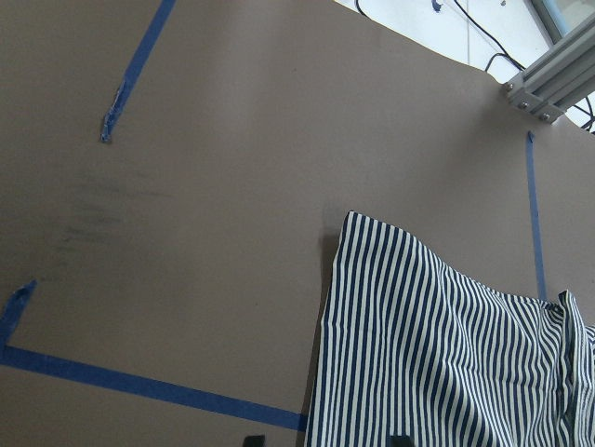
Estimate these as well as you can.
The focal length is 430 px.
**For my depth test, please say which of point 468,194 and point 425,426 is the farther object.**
point 468,194

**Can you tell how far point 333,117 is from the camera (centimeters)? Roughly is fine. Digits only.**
39

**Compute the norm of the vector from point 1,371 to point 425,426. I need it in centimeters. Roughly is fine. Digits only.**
27

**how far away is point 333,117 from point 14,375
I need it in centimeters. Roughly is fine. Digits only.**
30

